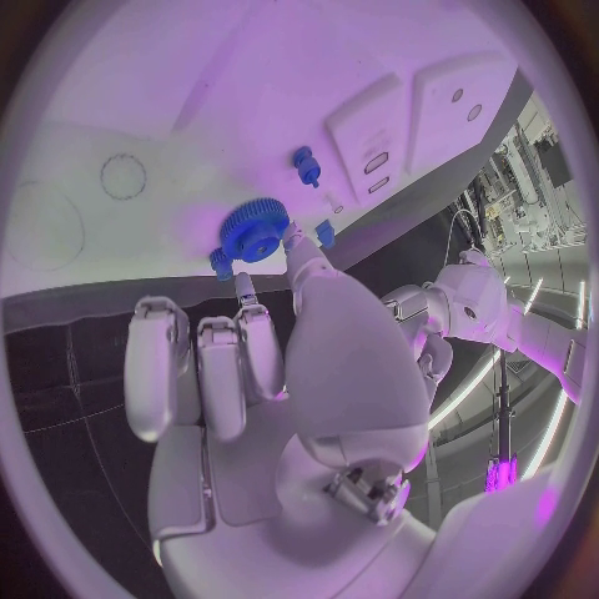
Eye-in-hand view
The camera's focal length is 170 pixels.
camera to the point at <333, 155> distance pls
Answer in a sentence.
=> The z-distance from the camera to the point at <333, 155> is 10 cm.
what depth is the gear at <255, 230> at
Tell me briefly.
=> The gear at <255, 230> sits 12 cm from the camera.
For the point at <166, 255> and the point at <383, 209>, which is farther from the camera? Answer in a sentence.
=> Between the point at <166, 255> and the point at <383, 209>, the one lying at greater depth is the point at <383, 209>.
From where the camera sits, does the point at <214, 206> lie nearer than the point at <209, 256>?
=> yes
